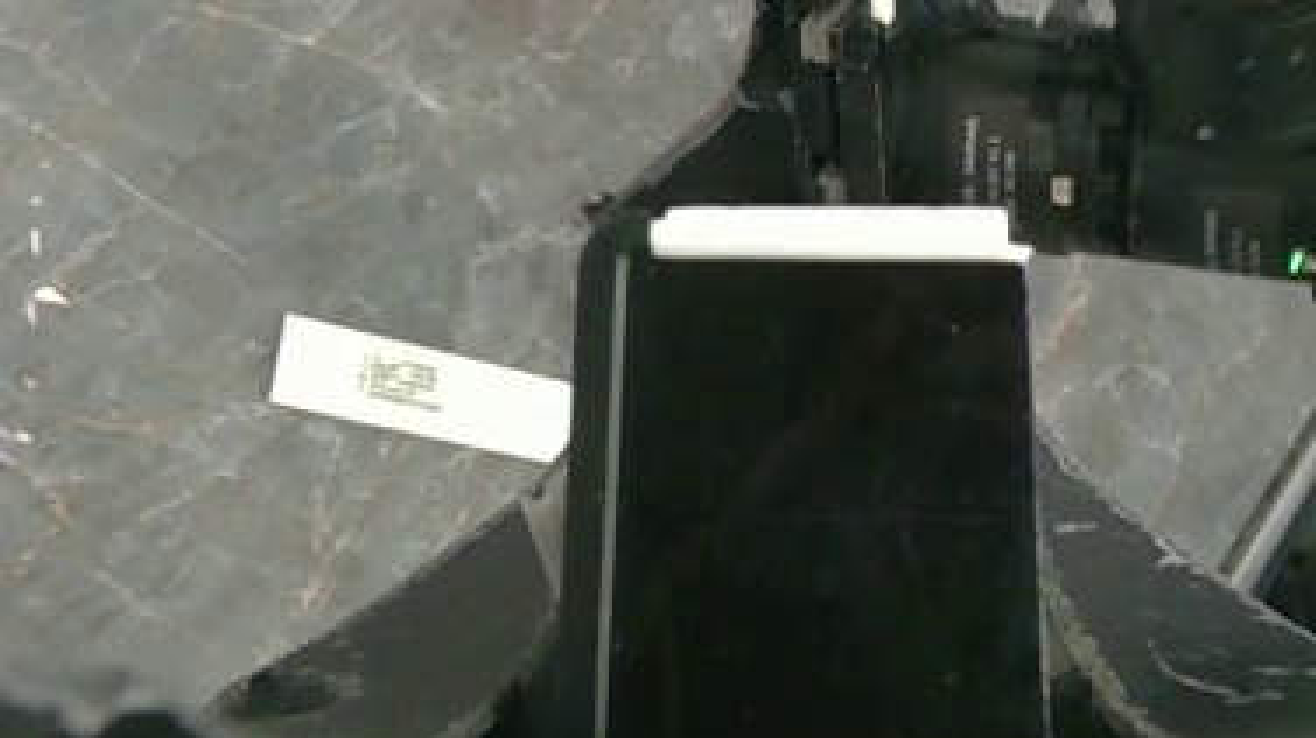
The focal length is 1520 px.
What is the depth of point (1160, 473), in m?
0.63
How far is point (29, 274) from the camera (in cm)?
41.9
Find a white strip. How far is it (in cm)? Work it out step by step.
Position in the image: (848, 239)
Edge pixels: (652, 234), (1006, 234)
Size in the image = 1006 − 652 = 354 px
Physical size ≈ 1.8 cm
Depth = focal length × physical size / size in the image = 1520 × 1.8 / 354 = 7.7 cm
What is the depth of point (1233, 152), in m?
0.33
